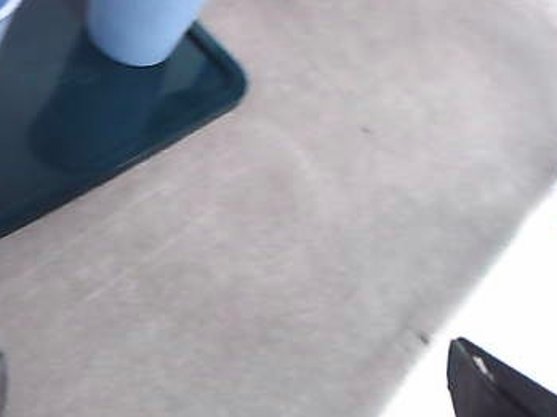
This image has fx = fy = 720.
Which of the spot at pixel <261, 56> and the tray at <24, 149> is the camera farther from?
The spot at pixel <261, 56>.
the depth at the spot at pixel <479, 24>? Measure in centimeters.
68.2 cm.
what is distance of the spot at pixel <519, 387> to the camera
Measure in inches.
4.1 in.
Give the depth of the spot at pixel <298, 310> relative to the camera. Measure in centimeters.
40.8 cm.
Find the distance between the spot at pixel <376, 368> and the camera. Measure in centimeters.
41.2 cm.
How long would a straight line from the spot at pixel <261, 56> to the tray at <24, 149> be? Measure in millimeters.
201 mm.
